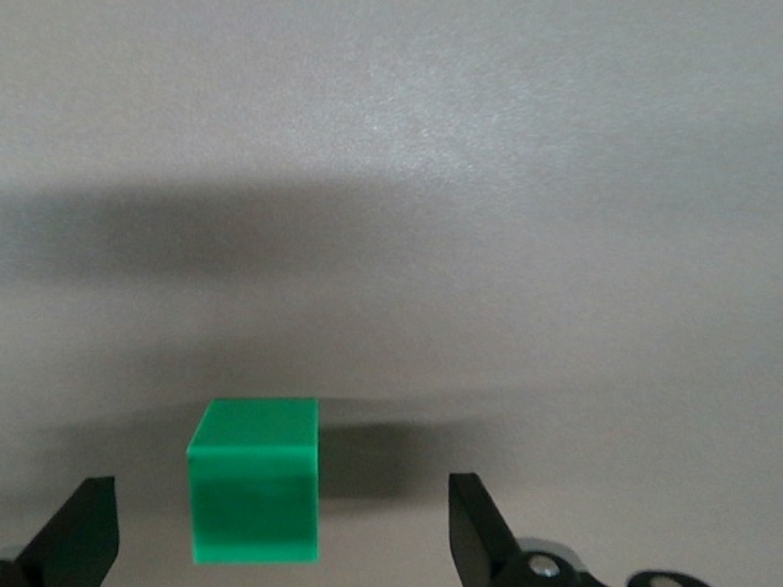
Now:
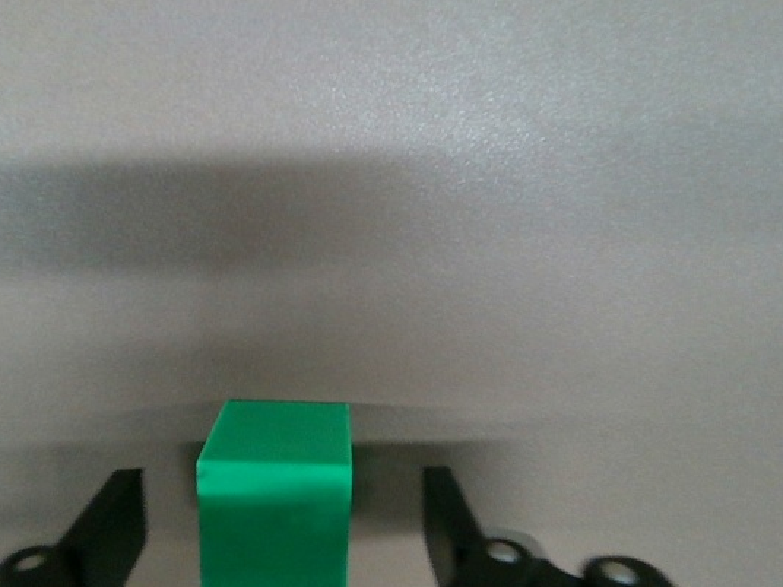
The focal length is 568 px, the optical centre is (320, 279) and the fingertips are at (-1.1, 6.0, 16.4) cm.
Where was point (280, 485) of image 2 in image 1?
[263, 464]
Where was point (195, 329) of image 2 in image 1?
[186, 336]
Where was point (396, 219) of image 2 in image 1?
[383, 230]
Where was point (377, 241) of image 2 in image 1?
[364, 251]
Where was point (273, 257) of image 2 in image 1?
[261, 271]
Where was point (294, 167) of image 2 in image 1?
[285, 189]
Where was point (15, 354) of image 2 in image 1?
[24, 367]
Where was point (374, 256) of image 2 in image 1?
[357, 264]
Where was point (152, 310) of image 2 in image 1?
[146, 323]
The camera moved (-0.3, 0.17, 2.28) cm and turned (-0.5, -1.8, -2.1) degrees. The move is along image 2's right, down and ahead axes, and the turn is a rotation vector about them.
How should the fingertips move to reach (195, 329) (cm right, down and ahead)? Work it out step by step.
Match in image 1: (186, 336)
Lens distortion: small
With the camera's turn undone = (186, 336) rotated by (0.5, 1.8, 2.1) degrees = (203, 326)
Disparity in x = 203 − 195 = 8 px, too small to triangulate
Depth ≈ 15.4 cm
Right of the camera = (x − centre x) × depth / focal length = (195 − 320) × 15.4 / 568 = -3.4 cm
Down from the camera = (y − centre y) × depth / focal length = (329 − 279) × 15.4 / 568 = 1.4 cm
Offset = (right, down, depth) − fingertips = (-3.4, 1.4, 15.4) − (-1.1, 6.0, 16.4) = (-2.3, -4.6, -1.0) cm
Would closing now pinch that exact spot? no
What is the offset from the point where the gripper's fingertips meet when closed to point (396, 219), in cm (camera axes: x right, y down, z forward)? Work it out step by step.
Match in image 1: (383, 230)
Lens distortion: small
With the camera's turn undone = (383, 230) rotated by (0.5, 1.8, 2.1) degrees = (403, 227)
Disparity in y = 227 − 219 = 8 px, too small to triangulate
Depth ≈ 14.6 cm
Right of the camera = (x − centre x) × depth / focal length = (396 − 320) × 14.6 / 568 = 2.0 cm
Down from the camera = (y − centre y) × depth / focal length = (219 − 279) × 14.6 / 568 = -1.5 cm
Offset = (right, down, depth) − fingertips = (2.0, -1.5, 14.6) − (-1.1, 6.0, 16.4) = (3.1, -7.5, -1.8) cm
Would closing now pinch that exact spot? no
